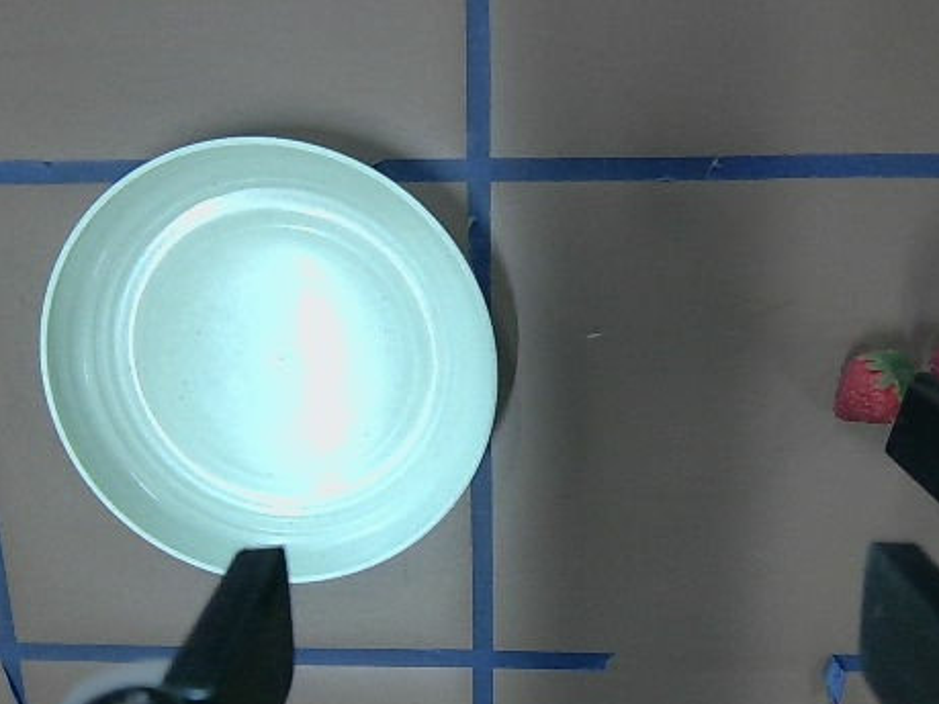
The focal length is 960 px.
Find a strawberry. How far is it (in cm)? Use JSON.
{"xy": [872, 381], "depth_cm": 39.6}
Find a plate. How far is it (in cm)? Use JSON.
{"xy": [269, 363], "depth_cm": 42.7}
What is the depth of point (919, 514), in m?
0.438
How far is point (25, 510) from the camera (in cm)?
45.6
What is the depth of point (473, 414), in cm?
41.6
